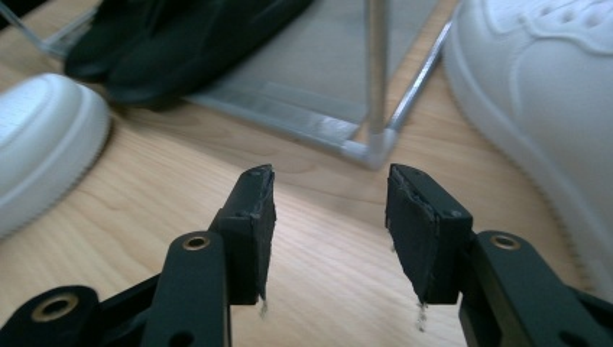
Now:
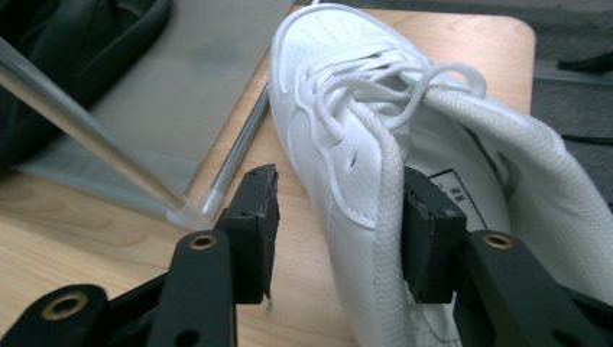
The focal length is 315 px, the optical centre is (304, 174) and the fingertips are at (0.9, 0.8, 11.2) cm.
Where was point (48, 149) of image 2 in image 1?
[214, 86]
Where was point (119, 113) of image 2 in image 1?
[280, 61]
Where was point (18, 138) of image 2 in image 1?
[200, 68]
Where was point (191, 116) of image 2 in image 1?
[354, 68]
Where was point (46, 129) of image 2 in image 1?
[220, 65]
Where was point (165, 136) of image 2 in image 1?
[330, 83]
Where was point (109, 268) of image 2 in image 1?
[279, 189]
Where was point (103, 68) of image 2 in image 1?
[269, 20]
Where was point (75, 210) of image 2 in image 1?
[241, 138]
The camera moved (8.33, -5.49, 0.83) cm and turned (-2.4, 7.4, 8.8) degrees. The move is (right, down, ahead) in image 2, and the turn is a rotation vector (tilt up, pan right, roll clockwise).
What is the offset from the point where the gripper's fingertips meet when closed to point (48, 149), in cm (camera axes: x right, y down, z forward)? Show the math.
Match in image 1: (214, 86)
Lens distortion: small
Corrected for the turn = (214, 86) rotated by (2.4, -7.4, -8.8) degrees = (152, 86)
Parallax in x = 152 - 48 = 104 px
Pixels from centre = 152 - 304 = -152 px
Depth = (focal length · move right - pixels from centre · move ahead) / parallax = (315 · 8.33 - (-152) · 0.83) / 104 = (2623.95 - (-126.16)) / 104 = 2750.11 / 104 = 26.4 cm
Right of the camera ≈ -21.8 cm
Down from the camera ≈ -2.1 cm
Offset = (right, down, depth) - fingertips = (-21.8, -2.1, 26.4) - (0.9, 0.8, 11.2) = (-22.7, -2.9, 15.2) cm
Would the fingertips close on that exact spot? no
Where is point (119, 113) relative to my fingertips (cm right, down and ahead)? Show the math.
Match in image 1: (280, 61)
Lens distortion: small
Corrected for the turn = (280, 61) rotated by (2.4, -7.4, -8.8) degrees = (219, 52)
Parallax in x = 219 - 119 = 100 px
Pixels from centre = 219 - 304 = -85 px
Depth = (focal length · move right - pixels from centre · move ahead) / parallax = (315 · 8.33 - (-85) · 0.83) / 100 = (2623.95 - (-70.55)) / 100 = 2694.5 / 100 = 26.9 cm
Right of the camera ≈ -16.0 cm
Down from the camera ≈ -5.2 cm
Offset = (right, down, depth) - fingertips = (-16.0, -5.2, 26.9) - (0.9, 0.8, 11.2) = (-16.9, -6.0, 15.7) cm
Would the fingertips close on that exact spot? no
